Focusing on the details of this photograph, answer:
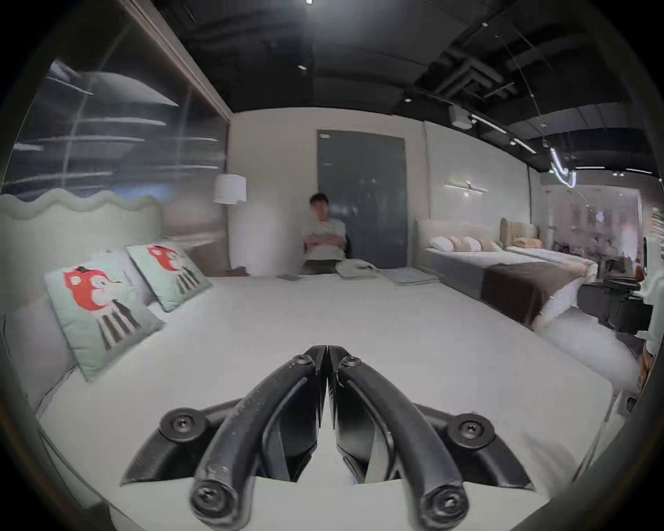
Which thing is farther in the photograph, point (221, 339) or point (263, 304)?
point (263, 304)

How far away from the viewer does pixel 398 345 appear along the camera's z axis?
1.710 feet

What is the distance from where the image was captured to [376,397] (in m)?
0.063

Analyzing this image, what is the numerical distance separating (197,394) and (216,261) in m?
2.280

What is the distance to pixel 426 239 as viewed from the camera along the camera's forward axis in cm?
279.4

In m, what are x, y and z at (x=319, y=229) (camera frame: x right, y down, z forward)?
(-0.127, -0.345, 1.855)

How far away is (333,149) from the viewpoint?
102.04 inches

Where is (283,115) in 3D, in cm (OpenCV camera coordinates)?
(-75.5, -227.2, 237.3)

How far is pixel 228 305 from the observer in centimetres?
79.9

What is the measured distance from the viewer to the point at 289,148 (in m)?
2.504

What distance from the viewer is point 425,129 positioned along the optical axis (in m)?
2.648

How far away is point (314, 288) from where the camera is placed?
1.057 m

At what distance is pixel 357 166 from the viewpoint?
8.828 feet

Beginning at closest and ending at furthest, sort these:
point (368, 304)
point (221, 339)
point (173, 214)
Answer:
point (221, 339)
point (368, 304)
point (173, 214)

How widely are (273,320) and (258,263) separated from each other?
7.251ft

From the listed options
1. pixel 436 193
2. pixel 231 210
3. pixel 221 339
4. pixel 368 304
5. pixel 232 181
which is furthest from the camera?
pixel 436 193

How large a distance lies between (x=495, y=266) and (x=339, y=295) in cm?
167.7

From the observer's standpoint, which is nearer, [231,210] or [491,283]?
[491,283]

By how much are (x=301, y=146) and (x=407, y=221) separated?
2010mm

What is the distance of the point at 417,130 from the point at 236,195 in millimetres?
3063

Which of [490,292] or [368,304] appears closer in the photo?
[368,304]

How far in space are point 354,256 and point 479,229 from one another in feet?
8.014

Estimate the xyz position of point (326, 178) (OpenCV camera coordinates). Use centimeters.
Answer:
(-8.3, -125.1, 266.8)
